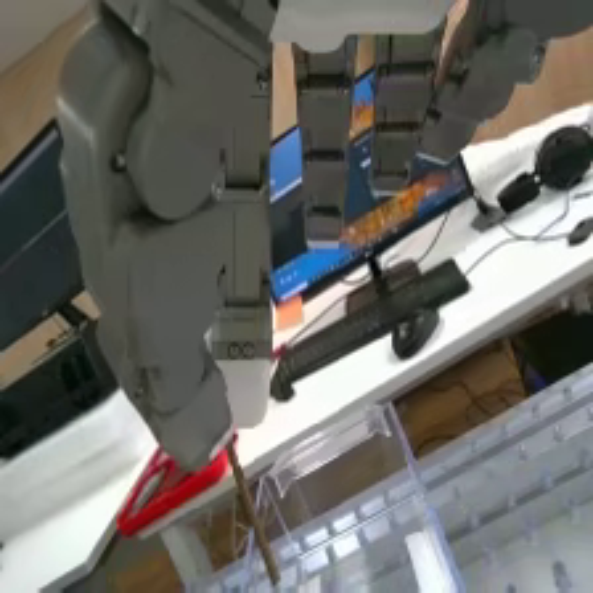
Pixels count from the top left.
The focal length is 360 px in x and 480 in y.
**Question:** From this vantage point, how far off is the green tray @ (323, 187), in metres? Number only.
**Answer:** Not in frame

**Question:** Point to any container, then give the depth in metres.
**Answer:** (326, 446), 0.272 m

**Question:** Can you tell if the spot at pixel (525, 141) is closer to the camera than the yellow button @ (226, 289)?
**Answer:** Not found

